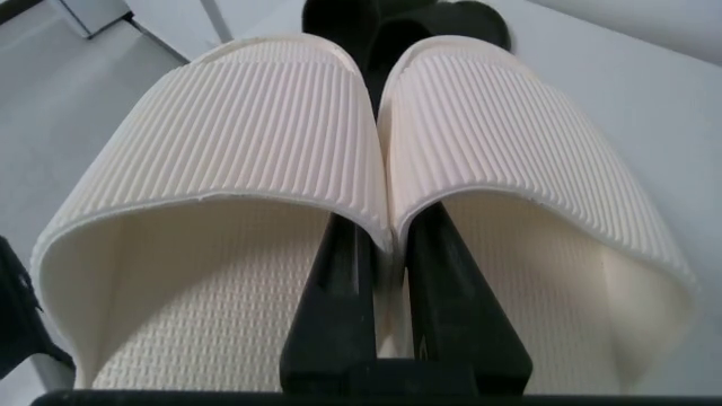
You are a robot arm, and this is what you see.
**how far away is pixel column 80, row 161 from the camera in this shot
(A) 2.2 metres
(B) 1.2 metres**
B

